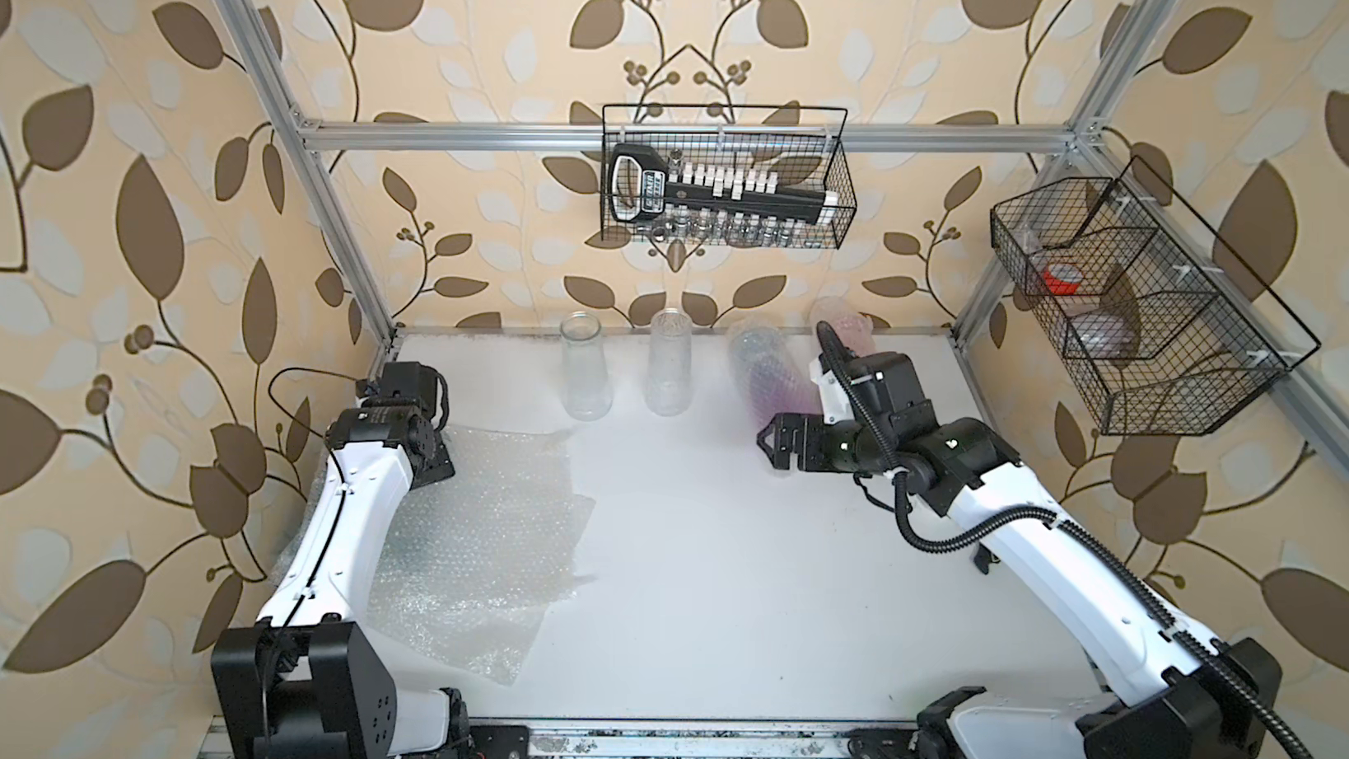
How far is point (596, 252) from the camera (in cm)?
111.7
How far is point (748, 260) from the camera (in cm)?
114.1
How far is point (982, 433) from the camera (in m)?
0.541
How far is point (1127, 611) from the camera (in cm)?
43.0
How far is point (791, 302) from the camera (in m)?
1.202
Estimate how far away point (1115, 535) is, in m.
0.881
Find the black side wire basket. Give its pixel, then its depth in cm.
(1125, 283), 81.6 cm
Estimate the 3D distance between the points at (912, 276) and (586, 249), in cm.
62.5
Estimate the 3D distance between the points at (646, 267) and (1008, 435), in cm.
74.4
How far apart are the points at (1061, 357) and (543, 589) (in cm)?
75.9
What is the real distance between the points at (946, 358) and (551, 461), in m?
0.792
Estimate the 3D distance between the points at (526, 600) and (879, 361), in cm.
58.9
